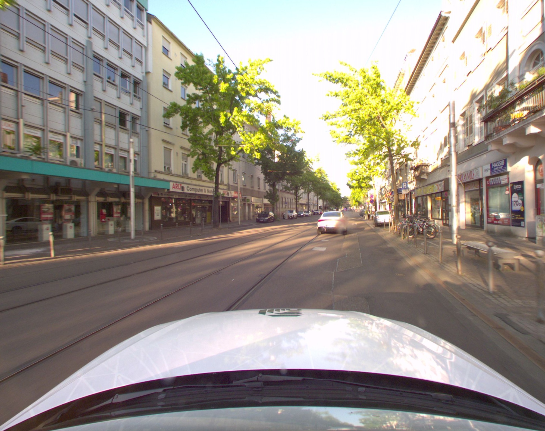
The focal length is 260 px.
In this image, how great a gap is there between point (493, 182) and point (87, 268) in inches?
708

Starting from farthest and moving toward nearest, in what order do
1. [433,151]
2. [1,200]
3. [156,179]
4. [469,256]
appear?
[433,151], [156,179], [1,200], [469,256]

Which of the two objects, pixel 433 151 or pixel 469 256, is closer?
pixel 469 256

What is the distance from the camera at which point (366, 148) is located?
22.6m

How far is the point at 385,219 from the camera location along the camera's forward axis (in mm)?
23069

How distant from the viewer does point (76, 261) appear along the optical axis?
8.99m

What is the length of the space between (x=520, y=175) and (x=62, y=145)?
24.2 m

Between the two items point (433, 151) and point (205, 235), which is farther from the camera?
point (433, 151)

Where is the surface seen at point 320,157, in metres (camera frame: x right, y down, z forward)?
(13.19, -15.64, 71.59)

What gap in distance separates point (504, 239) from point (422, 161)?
14.4 metres

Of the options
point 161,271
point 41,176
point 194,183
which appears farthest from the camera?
point 194,183

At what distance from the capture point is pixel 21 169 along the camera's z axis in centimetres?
1150

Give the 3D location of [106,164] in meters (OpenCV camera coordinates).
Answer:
(-11.96, -3.63, 19.05)

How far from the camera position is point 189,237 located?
17334 millimetres

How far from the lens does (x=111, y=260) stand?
29.4 feet

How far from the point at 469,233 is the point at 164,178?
22.9m

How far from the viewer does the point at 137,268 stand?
7458 mm

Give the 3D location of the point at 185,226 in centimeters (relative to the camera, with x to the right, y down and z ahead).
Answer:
(-864, 101, 2623)

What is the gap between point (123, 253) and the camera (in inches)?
418

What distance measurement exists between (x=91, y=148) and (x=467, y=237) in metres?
22.2

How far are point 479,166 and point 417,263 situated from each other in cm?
1116

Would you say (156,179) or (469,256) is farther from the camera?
(156,179)

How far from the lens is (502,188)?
1281 cm
